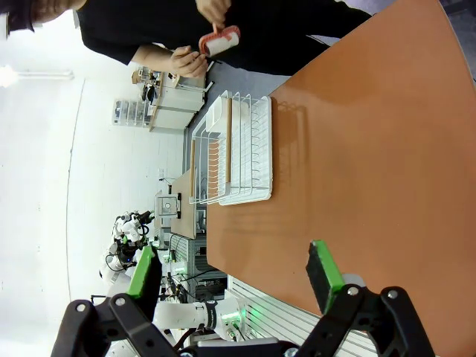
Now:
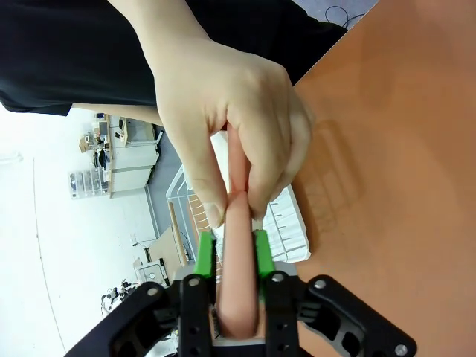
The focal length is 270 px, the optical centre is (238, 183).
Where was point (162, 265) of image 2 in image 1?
[179, 199]
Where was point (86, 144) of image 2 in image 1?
[139, 77]
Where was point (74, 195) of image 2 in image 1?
[115, 121]
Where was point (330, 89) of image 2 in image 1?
[309, 85]
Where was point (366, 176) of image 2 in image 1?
[312, 149]
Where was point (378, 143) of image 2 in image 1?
[323, 128]
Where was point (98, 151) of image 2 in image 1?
[149, 86]
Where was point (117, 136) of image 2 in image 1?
[170, 76]
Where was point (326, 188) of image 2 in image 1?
[290, 151]
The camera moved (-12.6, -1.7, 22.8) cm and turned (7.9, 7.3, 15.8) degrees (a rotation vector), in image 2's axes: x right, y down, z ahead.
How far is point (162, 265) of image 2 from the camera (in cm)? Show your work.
In image 1: (179, 199)
Lens distortion: small
Corrected for the turn = (179, 199) rotated by (-7.9, -7.3, -15.8) degrees = (153, 259)
Disparity in x = 153 - 162 = -9 px, too small to triangulate
Depth ≈ 229.1 cm
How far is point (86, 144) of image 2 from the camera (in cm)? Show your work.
In image 1: (139, 77)
Lens distortion: too large to triangulate
Depth ≈ 499.9 cm
